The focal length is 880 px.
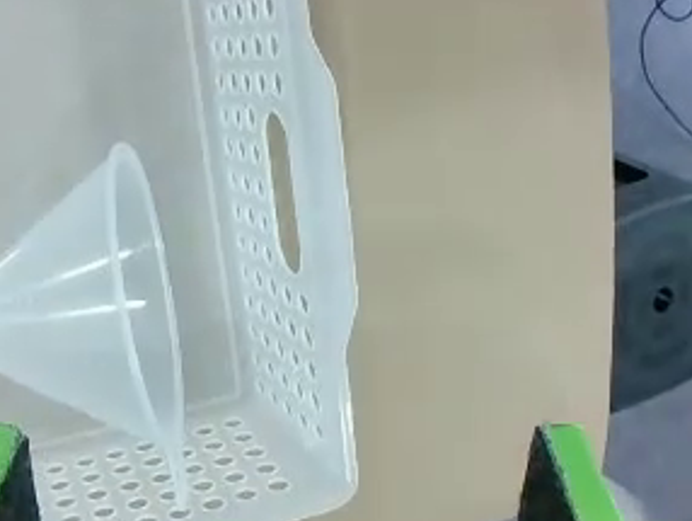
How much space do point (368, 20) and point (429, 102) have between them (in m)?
0.044

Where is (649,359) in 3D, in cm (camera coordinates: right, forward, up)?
(40.1, 110.9, -13.1)

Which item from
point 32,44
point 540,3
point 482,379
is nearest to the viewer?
point 32,44

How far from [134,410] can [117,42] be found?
0.141 metres

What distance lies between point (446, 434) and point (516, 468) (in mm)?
52

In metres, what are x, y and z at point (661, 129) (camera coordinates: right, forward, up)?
(0.618, 1.626, 0.247)

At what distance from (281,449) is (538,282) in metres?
0.158

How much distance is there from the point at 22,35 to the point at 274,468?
17.9cm

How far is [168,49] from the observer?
1.022ft

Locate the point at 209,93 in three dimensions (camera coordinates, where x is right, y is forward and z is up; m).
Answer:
(-0.050, 0.320, 0.062)

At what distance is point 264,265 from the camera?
0.311 meters

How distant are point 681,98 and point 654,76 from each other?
0.297 feet

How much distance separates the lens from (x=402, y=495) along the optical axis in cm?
40.4

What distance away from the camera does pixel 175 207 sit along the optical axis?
0.326m

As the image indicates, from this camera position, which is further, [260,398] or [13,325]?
[260,398]

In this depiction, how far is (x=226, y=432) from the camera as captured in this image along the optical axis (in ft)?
1.100

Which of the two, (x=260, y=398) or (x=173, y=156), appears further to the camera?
(x=260, y=398)

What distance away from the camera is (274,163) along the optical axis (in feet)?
0.976

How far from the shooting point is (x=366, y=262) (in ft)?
1.207

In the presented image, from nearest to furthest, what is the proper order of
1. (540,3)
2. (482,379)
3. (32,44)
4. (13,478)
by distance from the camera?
1. (13,478)
2. (32,44)
3. (540,3)
4. (482,379)

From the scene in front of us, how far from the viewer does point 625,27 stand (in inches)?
60.15

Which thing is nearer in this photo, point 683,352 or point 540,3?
point 540,3

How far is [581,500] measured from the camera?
4.99 inches
